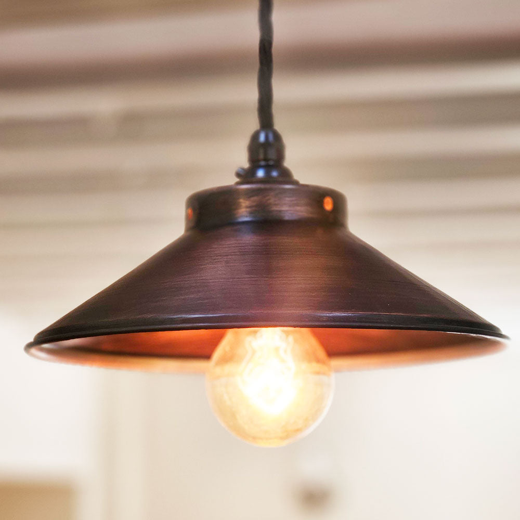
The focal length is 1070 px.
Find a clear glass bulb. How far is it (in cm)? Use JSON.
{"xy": [269, 384], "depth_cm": 53.1}
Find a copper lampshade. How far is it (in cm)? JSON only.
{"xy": [266, 287], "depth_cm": 42.6}
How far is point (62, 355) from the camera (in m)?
0.505
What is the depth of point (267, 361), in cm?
53.5
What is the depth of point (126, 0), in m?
0.705
